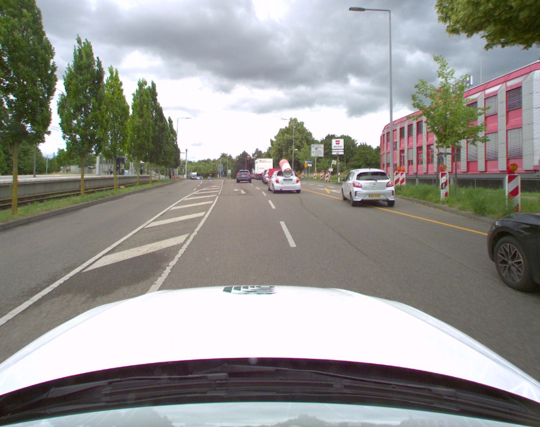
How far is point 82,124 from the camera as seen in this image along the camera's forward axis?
1572 cm

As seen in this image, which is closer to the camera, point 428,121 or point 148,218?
point 148,218

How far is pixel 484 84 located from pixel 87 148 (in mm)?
29629

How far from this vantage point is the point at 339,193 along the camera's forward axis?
18726 millimetres

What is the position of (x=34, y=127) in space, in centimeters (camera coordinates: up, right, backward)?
(282, -794, -967)

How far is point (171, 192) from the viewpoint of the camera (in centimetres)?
1981

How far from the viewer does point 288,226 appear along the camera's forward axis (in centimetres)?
830

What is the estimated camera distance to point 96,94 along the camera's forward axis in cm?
1439

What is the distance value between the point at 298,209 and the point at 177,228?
511 cm

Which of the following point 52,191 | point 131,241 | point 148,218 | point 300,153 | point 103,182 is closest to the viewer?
point 131,241

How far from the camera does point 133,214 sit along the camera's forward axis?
397 inches

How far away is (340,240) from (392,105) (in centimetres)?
1540

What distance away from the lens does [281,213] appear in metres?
10.6

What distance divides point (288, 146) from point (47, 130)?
54.9 meters

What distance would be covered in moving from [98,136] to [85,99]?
74.4 inches

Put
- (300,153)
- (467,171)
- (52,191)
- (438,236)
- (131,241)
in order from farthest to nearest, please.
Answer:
1. (300,153)
2. (467,171)
3. (52,191)
4. (438,236)
5. (131,241)

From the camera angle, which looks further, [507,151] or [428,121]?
[507,151]

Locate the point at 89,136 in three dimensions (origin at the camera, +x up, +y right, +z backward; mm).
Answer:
(4087, -9799, -15916)

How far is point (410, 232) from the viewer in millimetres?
7739

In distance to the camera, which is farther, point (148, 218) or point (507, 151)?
point (507, 151)

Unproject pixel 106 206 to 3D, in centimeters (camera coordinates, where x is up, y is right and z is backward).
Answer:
(29, -669, -1244)

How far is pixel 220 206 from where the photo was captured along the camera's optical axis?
12351 millimetres

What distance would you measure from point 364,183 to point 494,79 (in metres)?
20.8
